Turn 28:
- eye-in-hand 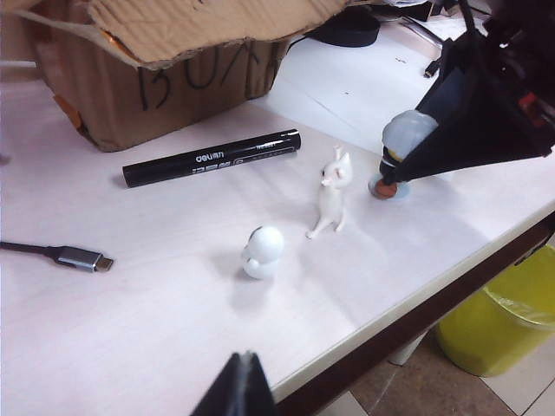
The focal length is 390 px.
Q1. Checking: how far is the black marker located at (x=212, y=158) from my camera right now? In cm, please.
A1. 29.7

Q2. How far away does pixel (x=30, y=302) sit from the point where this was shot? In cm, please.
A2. 20.9

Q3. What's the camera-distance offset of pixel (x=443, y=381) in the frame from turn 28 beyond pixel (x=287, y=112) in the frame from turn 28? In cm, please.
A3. 51.6

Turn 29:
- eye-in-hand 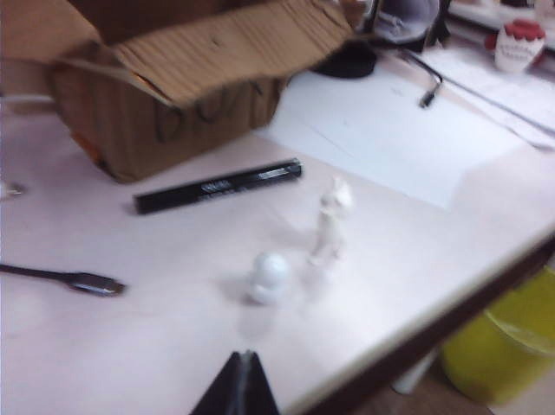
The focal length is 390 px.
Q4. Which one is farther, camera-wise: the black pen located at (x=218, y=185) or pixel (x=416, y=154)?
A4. pixel (x=416, y=154)

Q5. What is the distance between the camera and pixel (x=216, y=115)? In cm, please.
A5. 34.5

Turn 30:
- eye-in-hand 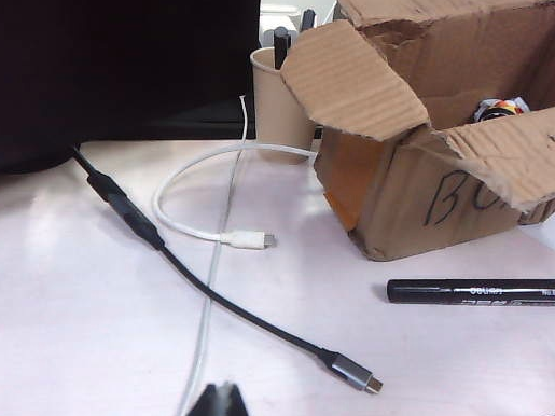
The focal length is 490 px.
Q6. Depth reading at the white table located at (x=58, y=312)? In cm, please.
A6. 29.2

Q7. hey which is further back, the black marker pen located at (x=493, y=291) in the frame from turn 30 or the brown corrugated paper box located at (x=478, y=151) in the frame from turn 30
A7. black marker pen

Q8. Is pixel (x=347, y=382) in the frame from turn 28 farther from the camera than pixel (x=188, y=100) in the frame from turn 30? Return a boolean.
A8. False

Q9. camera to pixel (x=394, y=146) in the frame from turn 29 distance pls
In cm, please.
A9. 41.2

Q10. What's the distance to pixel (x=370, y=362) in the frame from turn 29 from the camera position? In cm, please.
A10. 23.5

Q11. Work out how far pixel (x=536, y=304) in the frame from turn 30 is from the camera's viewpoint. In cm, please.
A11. 32.8

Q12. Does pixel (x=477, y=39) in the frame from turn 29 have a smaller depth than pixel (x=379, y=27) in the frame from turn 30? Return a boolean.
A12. False

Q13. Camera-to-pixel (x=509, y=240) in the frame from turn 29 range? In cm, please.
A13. 31.3

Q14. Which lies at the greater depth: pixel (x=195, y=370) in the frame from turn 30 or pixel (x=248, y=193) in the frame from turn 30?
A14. pixel (x=248, y=193) in the frame from turn 30

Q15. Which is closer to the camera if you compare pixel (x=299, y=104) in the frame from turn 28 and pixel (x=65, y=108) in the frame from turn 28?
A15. pixel (x=65, y=108) in the frame from turn 28

